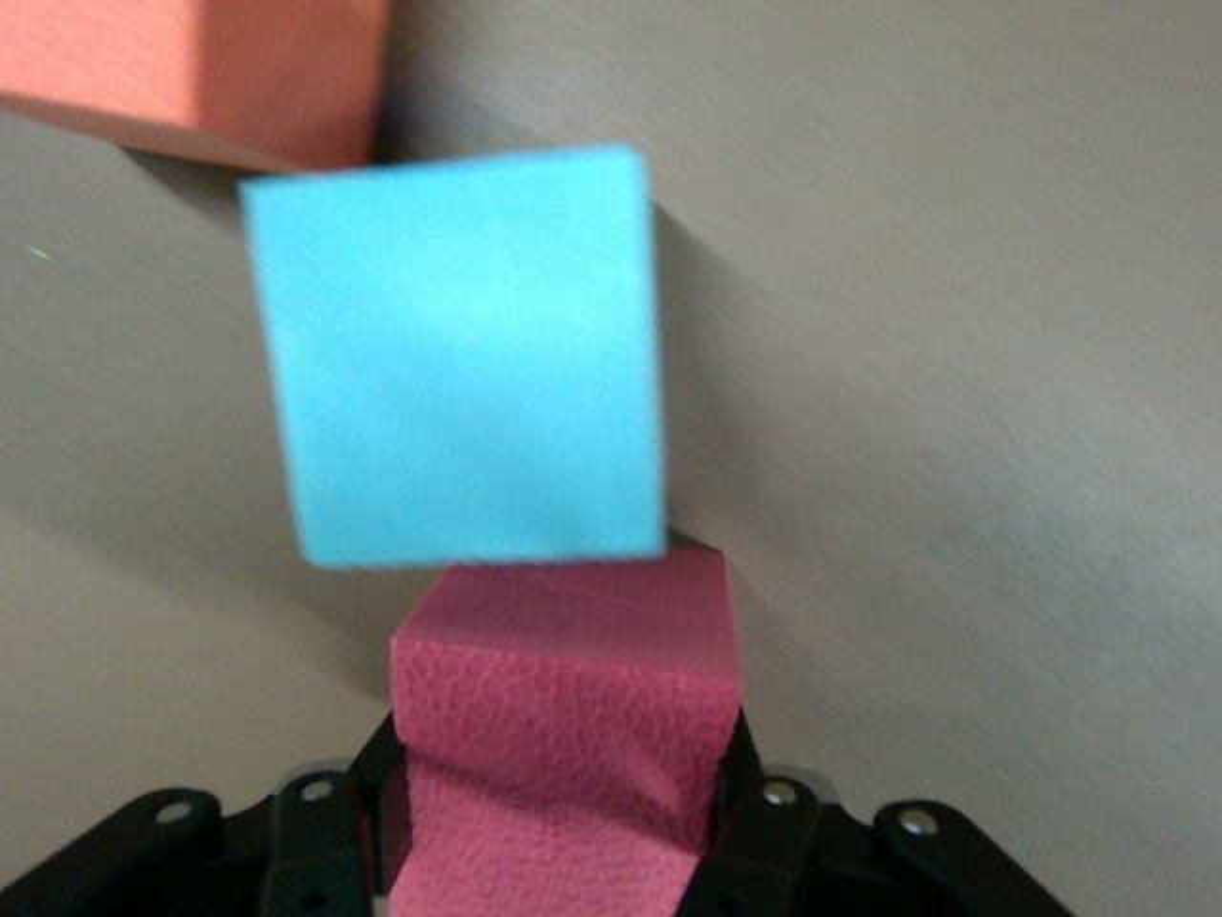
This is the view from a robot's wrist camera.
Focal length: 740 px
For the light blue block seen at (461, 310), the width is 2.3 in.
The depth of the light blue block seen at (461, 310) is 4.3 in.
